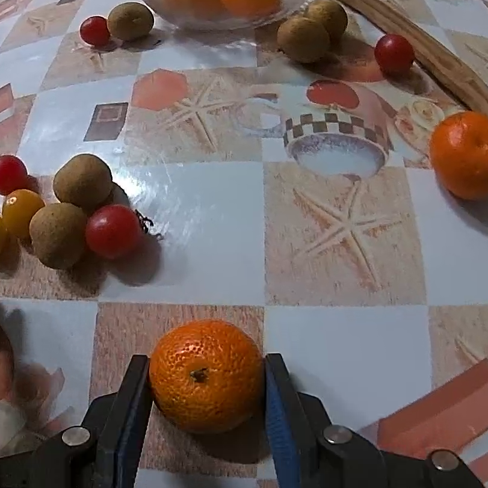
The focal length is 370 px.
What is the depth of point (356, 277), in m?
0.135
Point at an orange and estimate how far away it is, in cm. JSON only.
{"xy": [205, 366], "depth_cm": 10.1}
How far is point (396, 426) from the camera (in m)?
0.115
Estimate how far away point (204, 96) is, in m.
0.172
